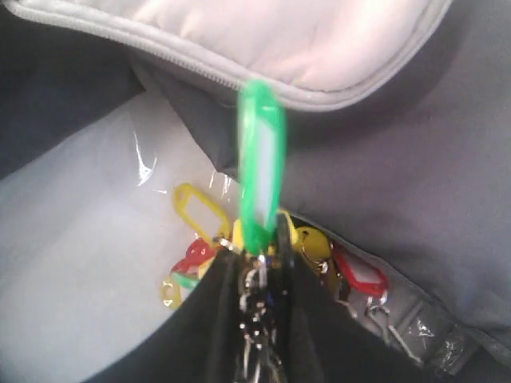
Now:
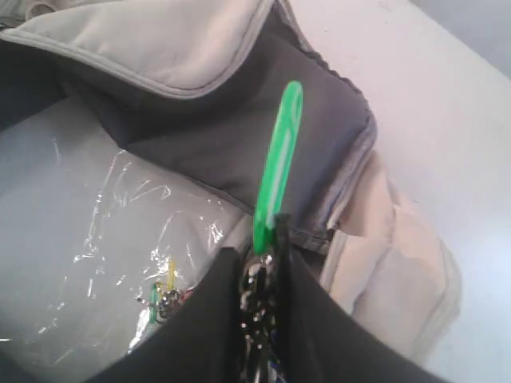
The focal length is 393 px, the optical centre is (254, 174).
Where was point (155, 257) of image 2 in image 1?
hidden
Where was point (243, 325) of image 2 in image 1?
moved
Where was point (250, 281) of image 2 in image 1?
moved
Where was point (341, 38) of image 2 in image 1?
out of view
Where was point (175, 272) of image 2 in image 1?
hidden
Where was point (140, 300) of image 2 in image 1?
out of view
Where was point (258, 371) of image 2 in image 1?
moved
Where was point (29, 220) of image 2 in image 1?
[98, 266]
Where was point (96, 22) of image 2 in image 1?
out of view
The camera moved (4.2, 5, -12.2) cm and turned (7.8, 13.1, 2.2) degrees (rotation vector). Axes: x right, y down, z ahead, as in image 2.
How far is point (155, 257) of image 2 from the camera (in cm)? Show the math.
Match in image 1: hidden, so can't triangulate
Estimated depth ≈ 33.2 cm
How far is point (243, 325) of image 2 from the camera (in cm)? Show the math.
Match in image 1: it moved, so can't triangulate
Estimated depth ≈ 10.2 cm
